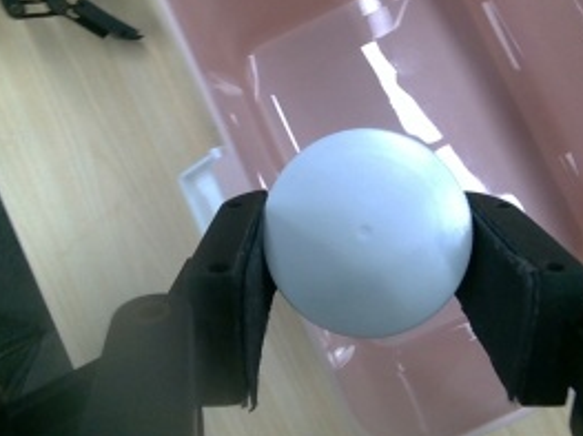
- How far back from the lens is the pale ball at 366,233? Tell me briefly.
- The pale ball at 366,233 is at a depth of 3.2 in.
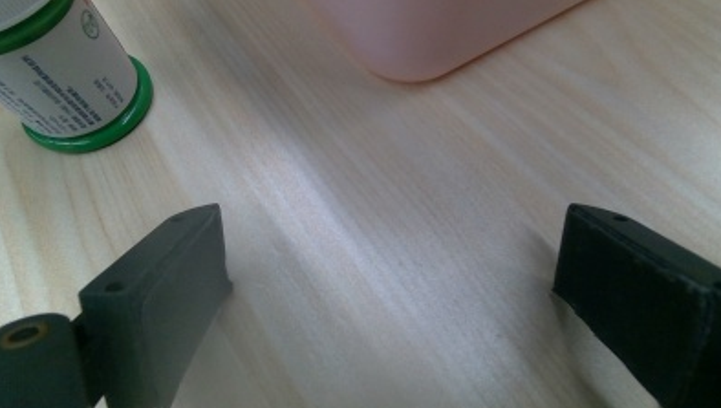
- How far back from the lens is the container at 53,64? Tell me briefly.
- The container at 53,64 is at a depth of 3.8 in.
